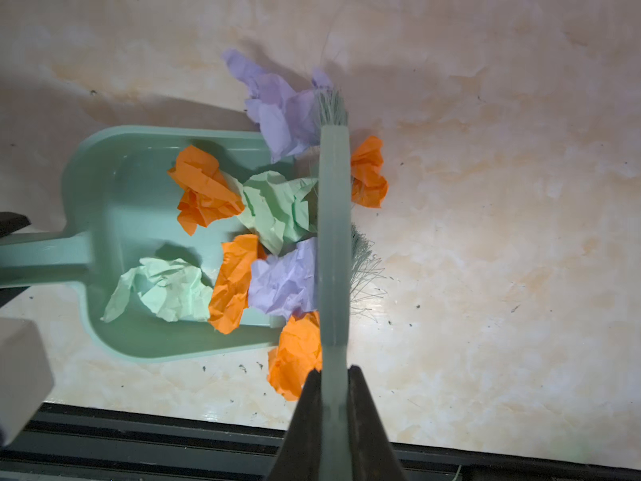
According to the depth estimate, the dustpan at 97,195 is 17.4cm from the camera.
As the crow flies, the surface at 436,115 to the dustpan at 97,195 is 22.8cm.
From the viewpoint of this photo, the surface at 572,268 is 20.8cm away.
